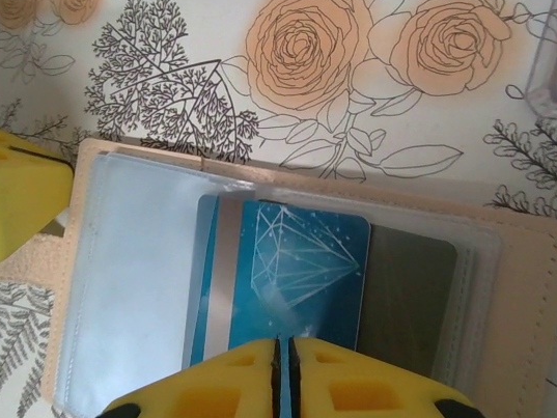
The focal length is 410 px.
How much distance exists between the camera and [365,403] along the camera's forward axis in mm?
72

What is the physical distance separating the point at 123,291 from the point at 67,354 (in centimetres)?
4.2

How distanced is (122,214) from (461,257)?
0.109 meters

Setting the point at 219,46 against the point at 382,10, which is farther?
the point at 219,46

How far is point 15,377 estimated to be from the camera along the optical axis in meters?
0.177

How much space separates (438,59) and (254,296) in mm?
79

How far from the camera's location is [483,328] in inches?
3.87

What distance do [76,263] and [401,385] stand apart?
13.1cm

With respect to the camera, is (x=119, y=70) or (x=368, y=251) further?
(x=119, y=70)

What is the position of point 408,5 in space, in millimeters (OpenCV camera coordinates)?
(35, -55, 107)

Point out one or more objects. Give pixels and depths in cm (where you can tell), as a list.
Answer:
- clear box (552, 67)
- blue card (303, 265): 10.5 cm

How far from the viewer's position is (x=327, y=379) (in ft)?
0.230

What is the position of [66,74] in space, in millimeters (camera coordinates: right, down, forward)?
(-87, -56, 165)

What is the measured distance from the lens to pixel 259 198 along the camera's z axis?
0.392ft

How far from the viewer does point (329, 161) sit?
0.382 ft

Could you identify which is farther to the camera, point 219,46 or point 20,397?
point 20,397

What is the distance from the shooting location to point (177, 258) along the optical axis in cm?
12.9

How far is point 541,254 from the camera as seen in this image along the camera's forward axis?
9.4 centimetres
